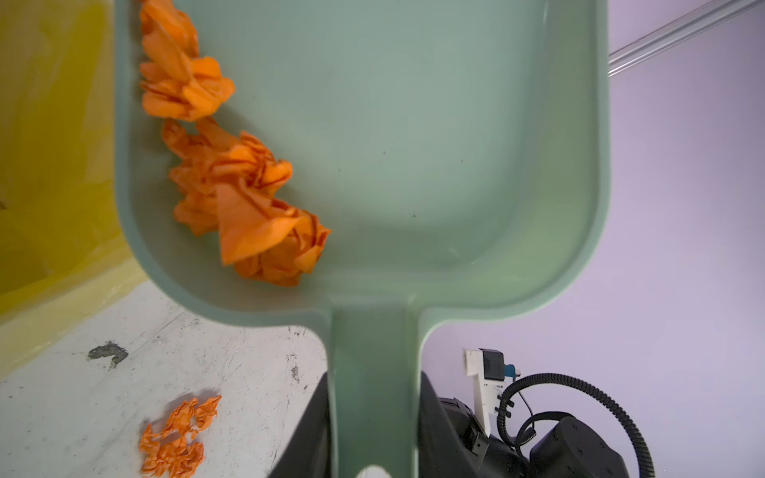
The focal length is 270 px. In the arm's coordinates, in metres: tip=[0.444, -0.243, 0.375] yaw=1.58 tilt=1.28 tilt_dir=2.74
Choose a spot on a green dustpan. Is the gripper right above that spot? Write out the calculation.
Green dustpan: pixel (431, 110)
Where the gripper would land: (80, 421)
Offset right in the image: about -0.024 m, after correcting for the viewing angle (in raw pixels, the point is right of the landing spot)
Offset up in the image: about 0.083 m
Image right, in the arm's axes = (cos(yaw), sin(yaw)) = (cos(1.58), sin(1.58)) = (-0.009, 1.000)
Image up, in the arm's axes = (-sin(yaw), cos(yaw)) = (-1.000, -0.009)
Move = offset right * image right + offset up * image up = -0.024 * (-0.009, 1.000) + 0.083 * (-1.000, -0.009) = (-0.083, -0.025) m
New position = tip + move = (0.444, -0.243) + (-0.083, -0.025) = (0.361, -0.268) m
Distance to move = sqrt((-0.083)^2 + (-0.025)^2) = 0.087 m
Lined up (within 0.02 m)? 0.087 >= 0.02, so no
